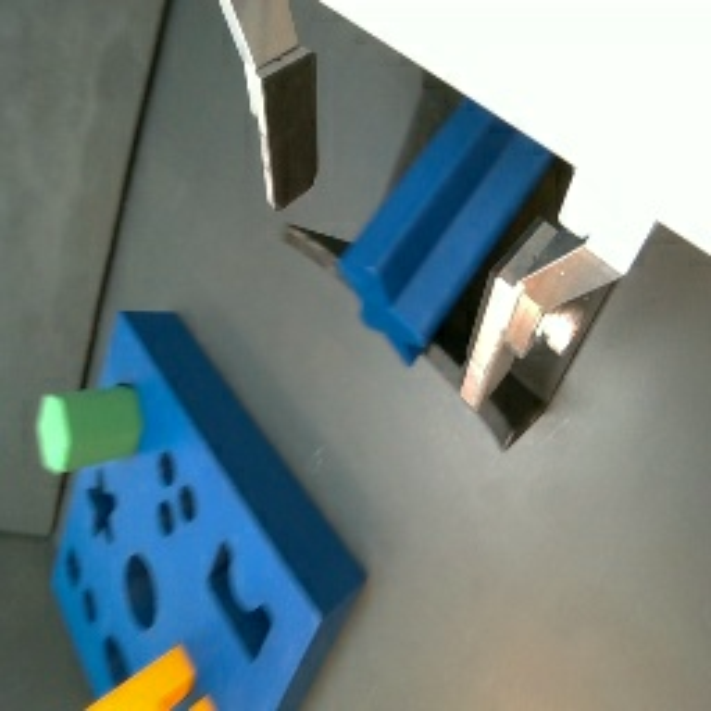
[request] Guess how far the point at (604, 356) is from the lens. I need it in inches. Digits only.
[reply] 8
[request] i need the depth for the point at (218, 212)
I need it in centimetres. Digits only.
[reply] 34
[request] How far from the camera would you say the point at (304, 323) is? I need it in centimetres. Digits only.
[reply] 29
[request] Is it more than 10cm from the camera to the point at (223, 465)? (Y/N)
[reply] Y
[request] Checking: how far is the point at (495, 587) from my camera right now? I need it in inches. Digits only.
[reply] 9
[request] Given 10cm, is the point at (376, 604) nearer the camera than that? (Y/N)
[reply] N
